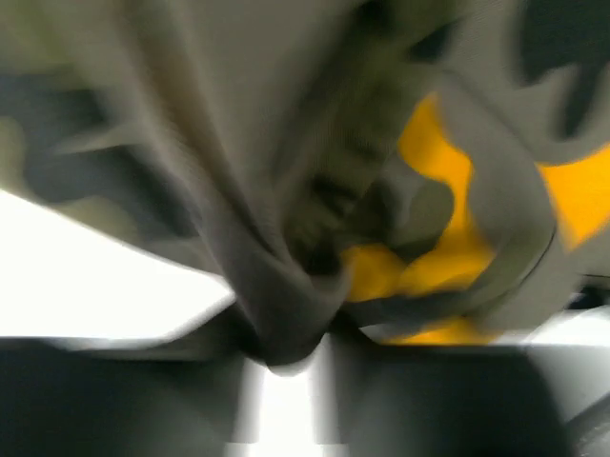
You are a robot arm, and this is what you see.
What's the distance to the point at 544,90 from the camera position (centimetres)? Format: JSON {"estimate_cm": 12}
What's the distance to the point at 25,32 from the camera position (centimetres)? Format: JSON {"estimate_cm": 11}
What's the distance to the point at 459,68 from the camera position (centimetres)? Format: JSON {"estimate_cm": 12}
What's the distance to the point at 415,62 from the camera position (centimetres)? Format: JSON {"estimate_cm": 12}
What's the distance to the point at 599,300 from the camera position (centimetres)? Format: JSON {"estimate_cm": 15}
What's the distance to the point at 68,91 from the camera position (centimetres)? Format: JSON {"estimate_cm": 12}
